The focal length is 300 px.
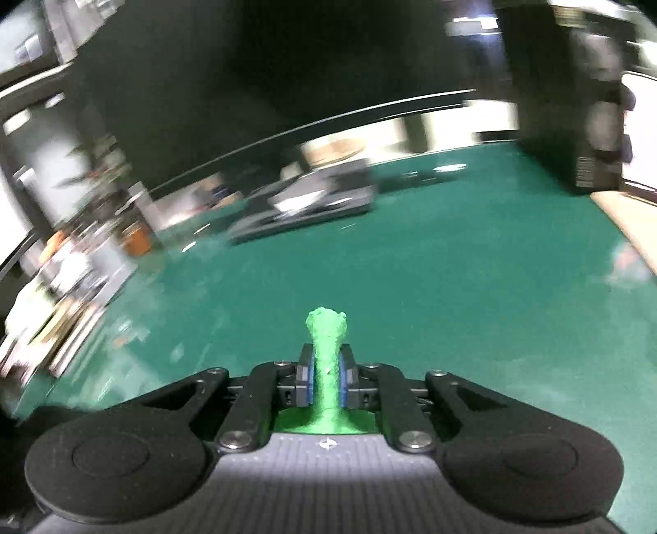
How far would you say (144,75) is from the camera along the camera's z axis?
0.310 meters

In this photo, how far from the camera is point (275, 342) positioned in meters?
0.268

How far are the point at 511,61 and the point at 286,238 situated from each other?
0.433m

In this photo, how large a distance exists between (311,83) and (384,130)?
1.858ft

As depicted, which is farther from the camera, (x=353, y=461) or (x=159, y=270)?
(x=159, y=270)

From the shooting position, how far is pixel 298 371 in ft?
0.340

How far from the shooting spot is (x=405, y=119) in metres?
0.572

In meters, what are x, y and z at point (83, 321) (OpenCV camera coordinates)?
(-0.431, 0.079, 0.417)

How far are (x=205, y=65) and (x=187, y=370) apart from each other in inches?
14.61

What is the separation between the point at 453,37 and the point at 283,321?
36.9 centimetres

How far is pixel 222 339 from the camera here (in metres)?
0.296

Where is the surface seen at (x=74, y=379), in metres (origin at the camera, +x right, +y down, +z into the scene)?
(-0.384, 0.157, 0.332)

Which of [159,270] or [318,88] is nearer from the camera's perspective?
[318,88]

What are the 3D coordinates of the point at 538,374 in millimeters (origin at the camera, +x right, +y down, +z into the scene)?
(142, 65, 159)

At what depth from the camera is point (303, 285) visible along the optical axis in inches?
12.49

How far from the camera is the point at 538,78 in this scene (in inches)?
9.91

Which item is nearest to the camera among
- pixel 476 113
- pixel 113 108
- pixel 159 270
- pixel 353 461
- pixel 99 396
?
pixel 353 461

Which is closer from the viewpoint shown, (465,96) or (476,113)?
(465,96)

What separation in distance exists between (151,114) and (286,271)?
0.322 metres

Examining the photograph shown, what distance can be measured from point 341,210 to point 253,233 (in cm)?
13.5

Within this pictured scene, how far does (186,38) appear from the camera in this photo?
0.899ft

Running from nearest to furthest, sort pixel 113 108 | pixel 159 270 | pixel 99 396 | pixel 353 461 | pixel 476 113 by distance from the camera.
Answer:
1. pixel 353 461
2. pixel 99 396
3. pixel 113 108
4. pixel 159 270
5. pixel 476 113

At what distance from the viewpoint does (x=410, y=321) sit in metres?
0.236
